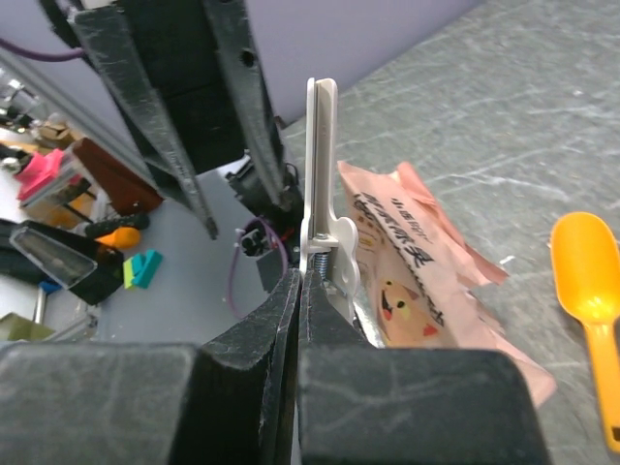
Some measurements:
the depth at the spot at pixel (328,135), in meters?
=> 0.153 meters
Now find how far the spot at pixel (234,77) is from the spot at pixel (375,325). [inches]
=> 15.1 inches
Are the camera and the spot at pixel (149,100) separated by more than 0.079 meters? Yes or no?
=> yes
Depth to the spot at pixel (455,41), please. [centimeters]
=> 73.3 centimeters
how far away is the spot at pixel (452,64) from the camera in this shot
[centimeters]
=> 70.3 centimeters
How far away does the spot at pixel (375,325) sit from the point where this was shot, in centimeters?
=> 49.9 centimeters
